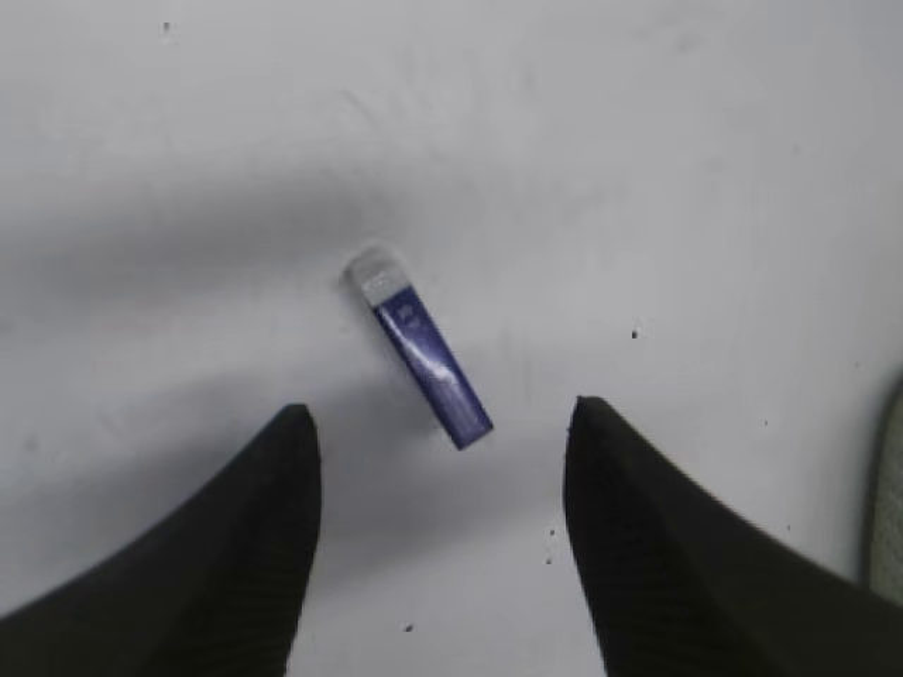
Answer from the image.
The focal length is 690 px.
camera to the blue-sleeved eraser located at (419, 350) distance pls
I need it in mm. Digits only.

162

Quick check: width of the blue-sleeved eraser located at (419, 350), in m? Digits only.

0.011

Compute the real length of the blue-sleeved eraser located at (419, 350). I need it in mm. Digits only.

54

